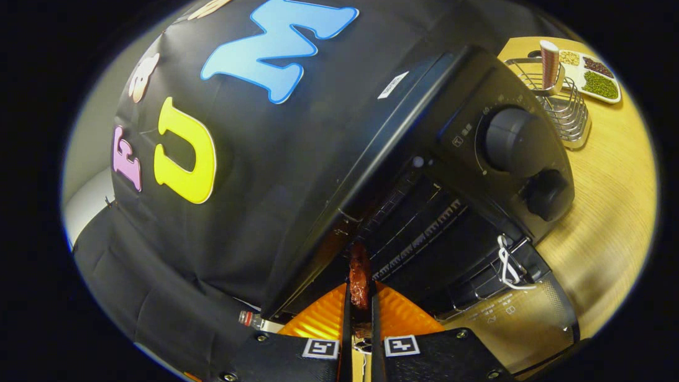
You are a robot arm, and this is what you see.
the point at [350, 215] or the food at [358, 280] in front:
the point at [350, 215]
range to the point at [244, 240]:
589 mm
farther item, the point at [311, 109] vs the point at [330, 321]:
the point at [311, 109]
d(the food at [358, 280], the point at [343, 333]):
44 mm
